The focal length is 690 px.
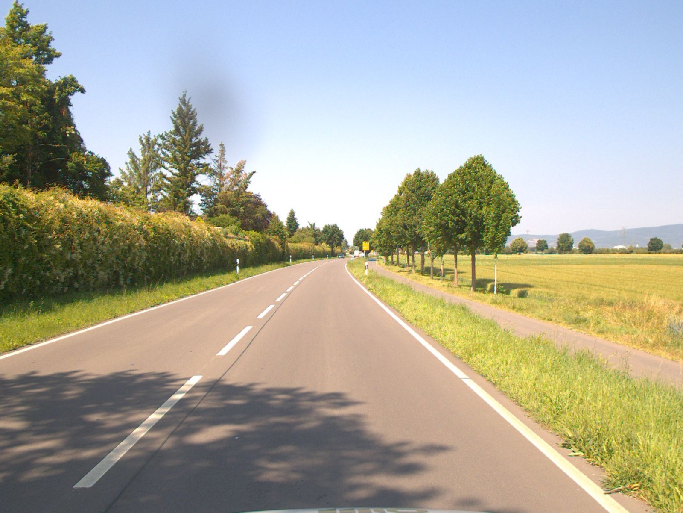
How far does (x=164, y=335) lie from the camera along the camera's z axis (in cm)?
1293

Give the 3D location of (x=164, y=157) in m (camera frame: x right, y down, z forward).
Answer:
(-18.50, -9.78, 71.63)

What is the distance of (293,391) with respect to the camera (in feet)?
25.2

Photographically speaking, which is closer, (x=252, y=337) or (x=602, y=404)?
(x=602, y=404)

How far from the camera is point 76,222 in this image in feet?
65.5

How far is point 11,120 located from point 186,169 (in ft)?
134

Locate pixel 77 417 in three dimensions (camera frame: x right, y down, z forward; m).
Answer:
(-2.48, 1.44, 6.48)

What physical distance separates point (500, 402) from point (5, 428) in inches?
189

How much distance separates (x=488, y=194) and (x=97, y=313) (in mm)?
33133

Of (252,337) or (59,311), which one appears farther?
(59,311)

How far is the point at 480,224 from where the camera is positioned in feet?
144

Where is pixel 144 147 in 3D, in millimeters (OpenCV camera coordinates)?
(-20292, -10665, 70570)

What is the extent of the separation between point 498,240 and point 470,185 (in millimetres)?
6028

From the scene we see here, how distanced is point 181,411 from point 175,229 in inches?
1101

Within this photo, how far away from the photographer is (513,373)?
840 centimetres

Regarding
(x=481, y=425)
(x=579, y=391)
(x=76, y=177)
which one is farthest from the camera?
(x=76, y=177)

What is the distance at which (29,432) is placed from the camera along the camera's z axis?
6.01 metres

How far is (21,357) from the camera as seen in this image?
10.4m

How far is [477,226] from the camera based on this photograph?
44142 millimetres

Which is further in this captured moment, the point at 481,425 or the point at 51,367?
the point at 51,367

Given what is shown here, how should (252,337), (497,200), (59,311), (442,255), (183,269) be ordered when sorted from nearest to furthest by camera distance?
(252,337) → (59,311) → (183,269) → (497,200) → (442,255)

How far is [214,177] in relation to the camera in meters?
71.8

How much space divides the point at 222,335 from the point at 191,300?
10.5 m
